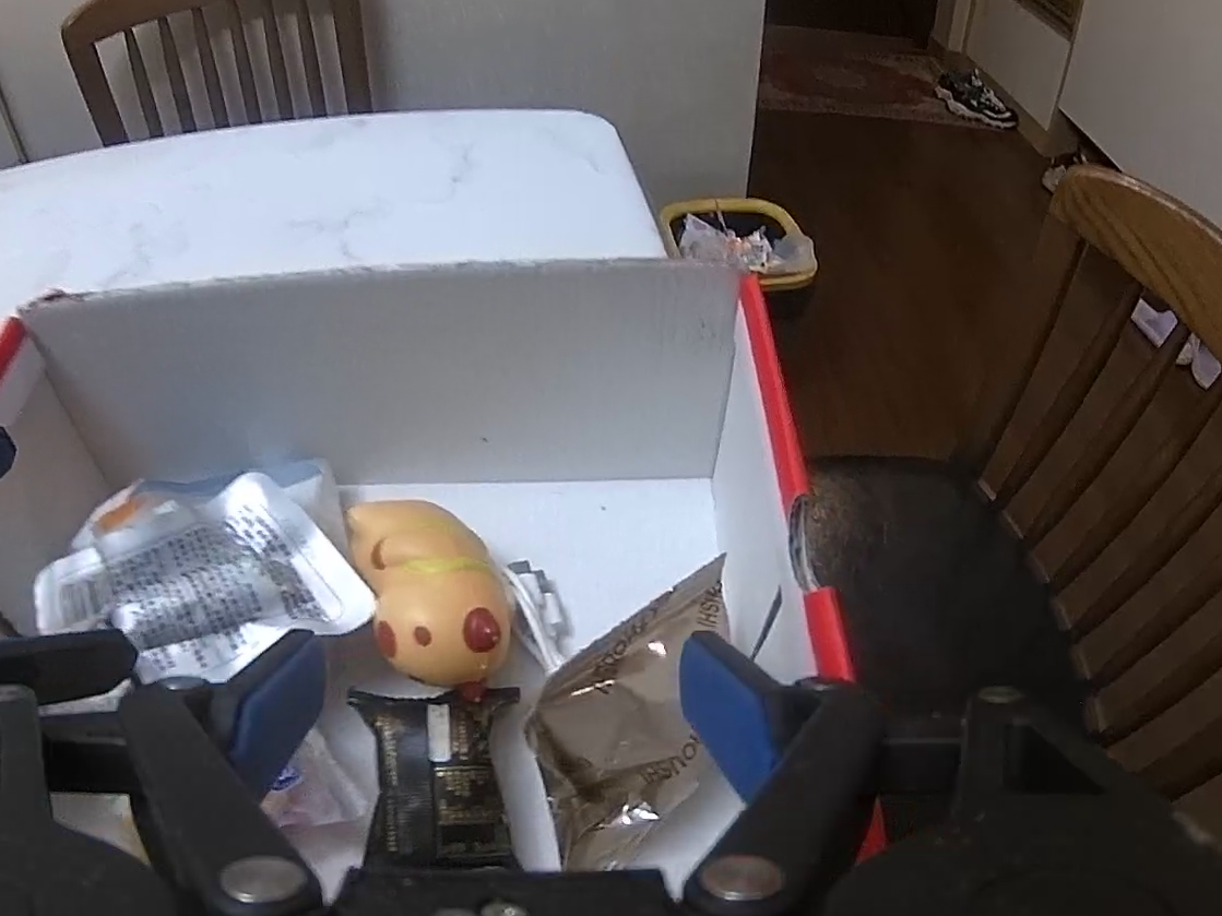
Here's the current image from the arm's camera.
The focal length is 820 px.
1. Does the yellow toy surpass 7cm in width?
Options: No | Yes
No
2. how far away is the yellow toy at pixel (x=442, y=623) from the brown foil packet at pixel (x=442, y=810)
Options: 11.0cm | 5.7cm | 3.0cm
5.7cm
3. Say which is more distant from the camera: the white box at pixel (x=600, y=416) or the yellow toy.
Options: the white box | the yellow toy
the white box
